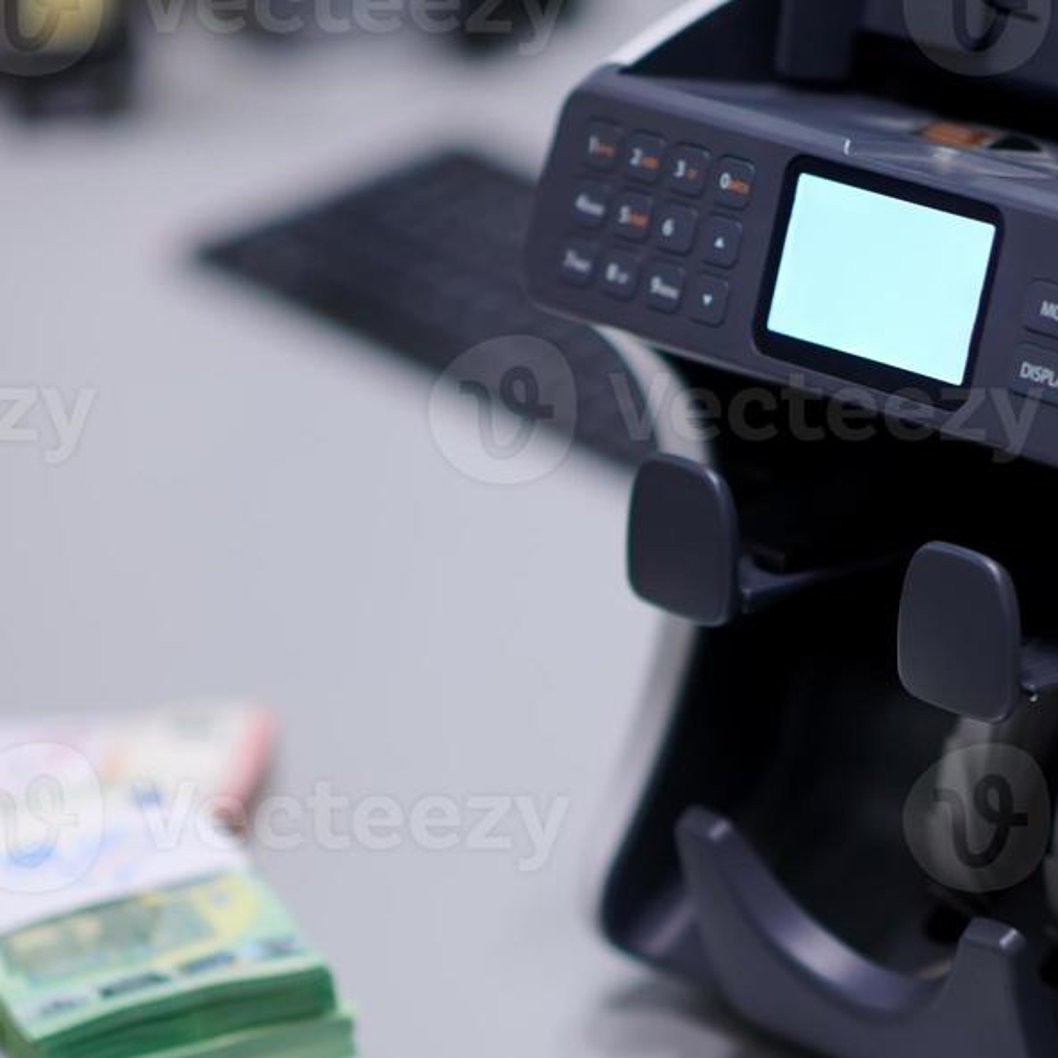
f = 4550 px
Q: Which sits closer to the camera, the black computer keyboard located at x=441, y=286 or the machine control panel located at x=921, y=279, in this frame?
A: The machine control panel.
